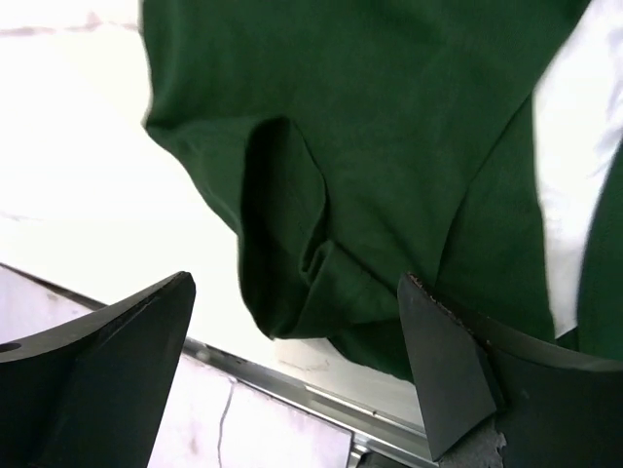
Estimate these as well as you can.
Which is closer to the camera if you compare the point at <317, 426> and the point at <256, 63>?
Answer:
point at <256, 63>
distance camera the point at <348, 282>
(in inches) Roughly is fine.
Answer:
8
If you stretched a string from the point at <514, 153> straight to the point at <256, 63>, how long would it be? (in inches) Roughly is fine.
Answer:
6
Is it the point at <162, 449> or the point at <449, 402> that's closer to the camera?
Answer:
point at <449, 402>
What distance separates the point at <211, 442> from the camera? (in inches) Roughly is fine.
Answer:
12
